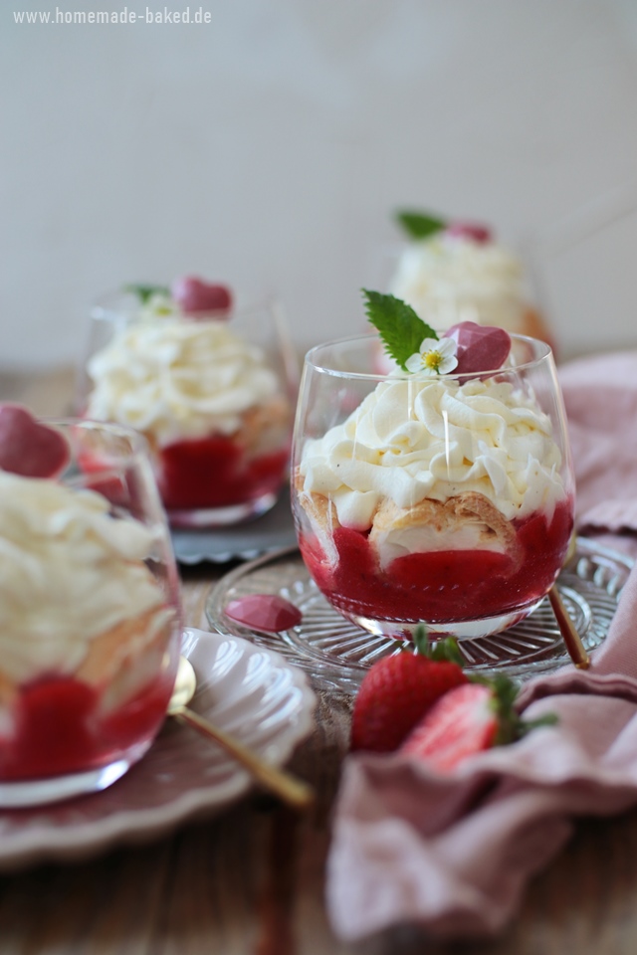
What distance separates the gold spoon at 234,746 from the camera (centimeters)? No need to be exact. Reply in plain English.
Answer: 40 centimetres, roughly.
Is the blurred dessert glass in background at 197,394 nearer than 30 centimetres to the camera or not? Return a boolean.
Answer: False
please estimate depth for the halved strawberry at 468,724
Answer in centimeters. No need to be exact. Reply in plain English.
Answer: Somewhere near 40 centimetres.
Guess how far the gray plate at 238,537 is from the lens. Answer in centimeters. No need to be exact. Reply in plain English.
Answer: 63 centimetres from the camera.
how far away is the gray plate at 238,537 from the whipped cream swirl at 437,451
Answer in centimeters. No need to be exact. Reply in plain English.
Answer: Approximately 18 centimetres.
